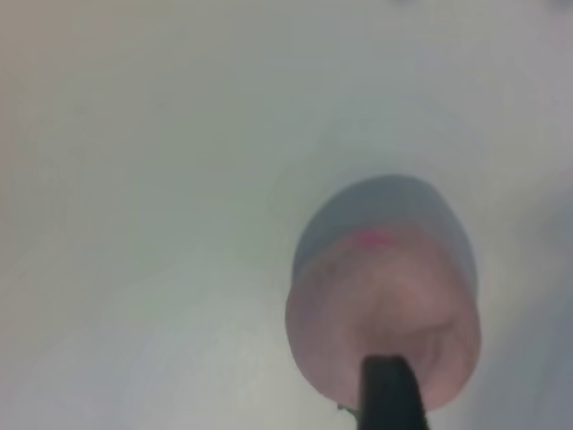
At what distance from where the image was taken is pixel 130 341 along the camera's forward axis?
0.886 feet

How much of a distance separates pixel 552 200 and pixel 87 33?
203 millimetres

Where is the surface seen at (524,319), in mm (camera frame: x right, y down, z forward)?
(101, 45, 263)

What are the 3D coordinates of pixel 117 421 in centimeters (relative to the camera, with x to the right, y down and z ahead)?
(-7.8, 9.5, 27.7)

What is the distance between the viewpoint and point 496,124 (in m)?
0.249

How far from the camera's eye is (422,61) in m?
0.245

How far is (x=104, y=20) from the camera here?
0.247m

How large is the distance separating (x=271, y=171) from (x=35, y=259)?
113 millimetres

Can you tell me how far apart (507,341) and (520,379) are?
1.9cm

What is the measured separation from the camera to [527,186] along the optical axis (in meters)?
0.253

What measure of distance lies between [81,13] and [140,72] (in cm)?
3.3

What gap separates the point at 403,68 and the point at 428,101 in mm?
17

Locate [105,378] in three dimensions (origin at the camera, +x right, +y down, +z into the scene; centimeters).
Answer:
(-8.2, 7.4, 27.4)

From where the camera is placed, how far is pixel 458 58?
9.63 inches

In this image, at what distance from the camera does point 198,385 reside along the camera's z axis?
273mm

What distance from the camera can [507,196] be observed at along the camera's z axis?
25.4cm

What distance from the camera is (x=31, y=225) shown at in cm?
26.4
